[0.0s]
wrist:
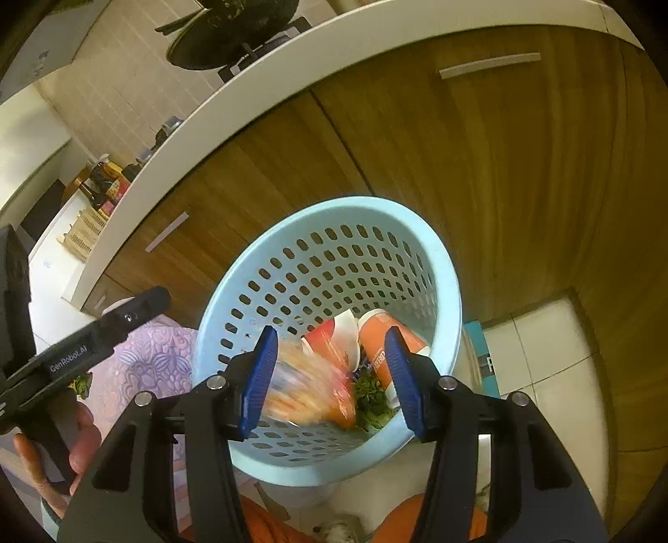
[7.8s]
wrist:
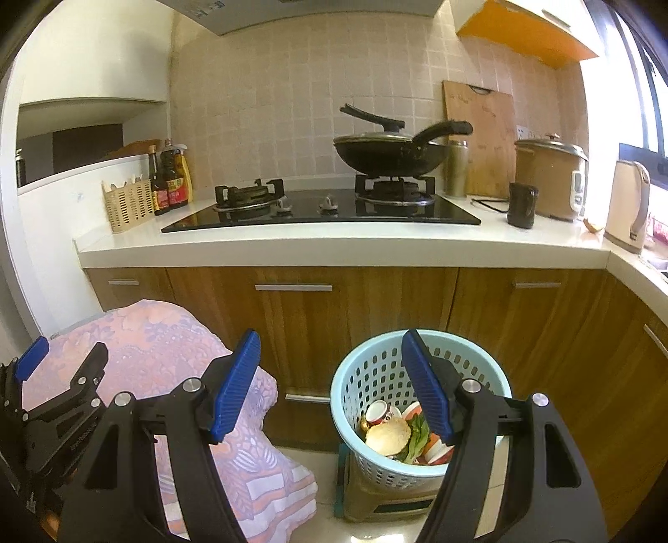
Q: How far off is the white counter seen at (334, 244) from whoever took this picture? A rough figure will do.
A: approximately 399 mm
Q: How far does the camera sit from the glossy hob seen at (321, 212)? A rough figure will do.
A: approximately 505 mm
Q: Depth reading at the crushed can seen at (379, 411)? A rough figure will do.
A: approximately 431 mm
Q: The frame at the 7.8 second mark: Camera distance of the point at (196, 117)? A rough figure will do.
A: approximately 822 mm
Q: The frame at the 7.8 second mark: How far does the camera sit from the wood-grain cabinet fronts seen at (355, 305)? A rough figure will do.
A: approximately 466 mm
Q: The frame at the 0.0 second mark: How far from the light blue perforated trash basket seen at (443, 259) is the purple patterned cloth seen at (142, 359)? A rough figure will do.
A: approximately 375 mm
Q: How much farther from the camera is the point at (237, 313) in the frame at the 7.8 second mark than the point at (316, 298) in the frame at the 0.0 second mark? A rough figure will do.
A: 137 mm
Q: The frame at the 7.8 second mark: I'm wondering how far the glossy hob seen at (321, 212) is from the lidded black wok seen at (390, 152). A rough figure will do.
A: approximately 205 mm
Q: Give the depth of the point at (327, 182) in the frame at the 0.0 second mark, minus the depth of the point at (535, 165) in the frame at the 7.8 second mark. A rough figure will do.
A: -214 mm
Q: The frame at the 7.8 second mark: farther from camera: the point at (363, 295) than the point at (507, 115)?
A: no
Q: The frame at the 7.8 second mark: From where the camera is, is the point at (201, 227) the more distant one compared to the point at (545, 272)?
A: yes
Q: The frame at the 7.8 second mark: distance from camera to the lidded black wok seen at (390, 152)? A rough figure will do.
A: approximately 506 mm
